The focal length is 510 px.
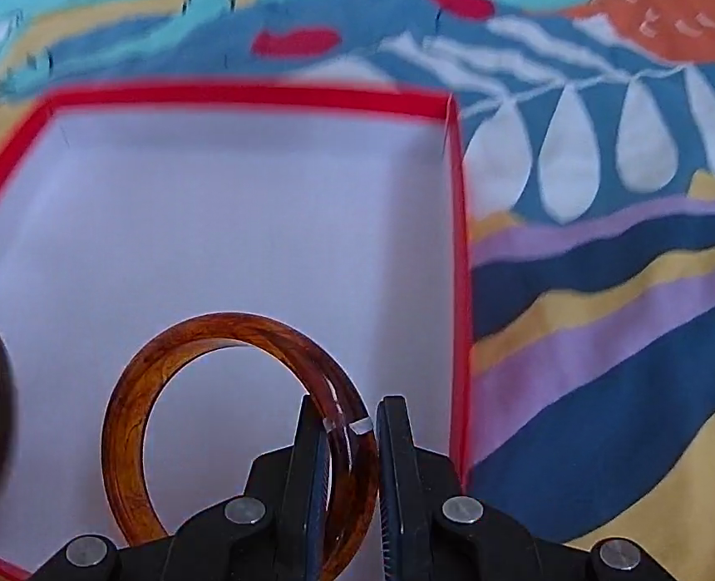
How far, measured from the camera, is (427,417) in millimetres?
162

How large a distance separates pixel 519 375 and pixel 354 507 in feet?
0.276

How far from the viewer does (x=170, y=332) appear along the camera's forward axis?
12.8 centimetres

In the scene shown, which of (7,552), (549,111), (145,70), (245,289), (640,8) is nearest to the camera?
(7,552)

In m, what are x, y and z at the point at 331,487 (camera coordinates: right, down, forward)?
(-0.005, 0.041, 0.101)

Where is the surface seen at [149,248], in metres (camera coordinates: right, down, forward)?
(-0.090, -0.018, 0.208)

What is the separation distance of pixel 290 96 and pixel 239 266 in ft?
0.258

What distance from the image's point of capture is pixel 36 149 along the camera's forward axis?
8.52 inches

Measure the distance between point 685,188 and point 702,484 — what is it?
150 mm

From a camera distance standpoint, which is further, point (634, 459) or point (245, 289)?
point (245, 289)

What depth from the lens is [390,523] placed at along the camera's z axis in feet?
0.251

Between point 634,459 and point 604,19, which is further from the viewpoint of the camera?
point 604,19

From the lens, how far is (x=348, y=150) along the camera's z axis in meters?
0.231

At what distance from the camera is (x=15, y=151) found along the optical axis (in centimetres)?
20.1

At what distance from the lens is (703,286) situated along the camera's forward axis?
0.176 m

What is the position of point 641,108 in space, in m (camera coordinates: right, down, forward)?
(0.173, -0.109, 0.263)

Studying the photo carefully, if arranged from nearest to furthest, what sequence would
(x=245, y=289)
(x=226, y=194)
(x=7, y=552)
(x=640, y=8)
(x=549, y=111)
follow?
1. (x=7, y=552)
2. (x=245, y=289)
3. (x=226, y=194)
4. (x=549, y=111)
5. (x=640, y=8)

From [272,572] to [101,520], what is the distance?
10.8cm

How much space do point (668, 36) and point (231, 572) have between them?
16.49 inches

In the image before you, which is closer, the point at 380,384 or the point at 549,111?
the point at 380,384

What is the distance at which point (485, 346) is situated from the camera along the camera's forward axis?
0.172 metres

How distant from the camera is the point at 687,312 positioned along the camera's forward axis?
0.168 metres

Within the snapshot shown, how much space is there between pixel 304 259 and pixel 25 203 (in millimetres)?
147
